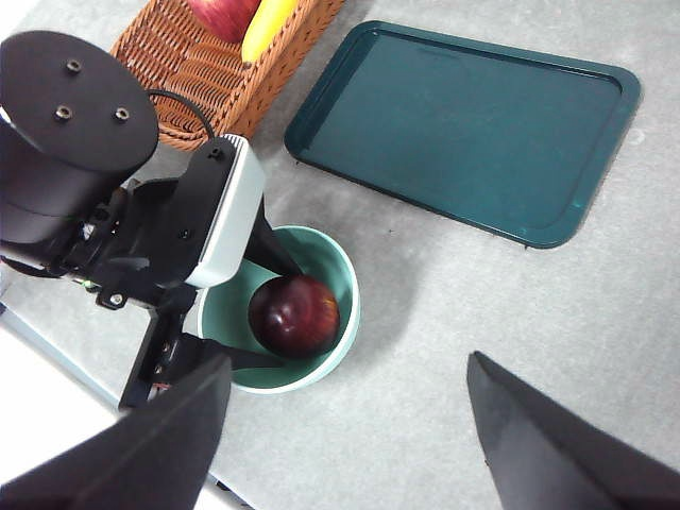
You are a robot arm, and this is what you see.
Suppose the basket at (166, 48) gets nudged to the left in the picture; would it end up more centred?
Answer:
no
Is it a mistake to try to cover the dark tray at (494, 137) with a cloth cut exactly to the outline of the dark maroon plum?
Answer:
yes
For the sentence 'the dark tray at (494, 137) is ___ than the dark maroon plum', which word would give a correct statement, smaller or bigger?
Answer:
bigger
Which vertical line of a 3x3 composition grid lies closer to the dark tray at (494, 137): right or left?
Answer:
right
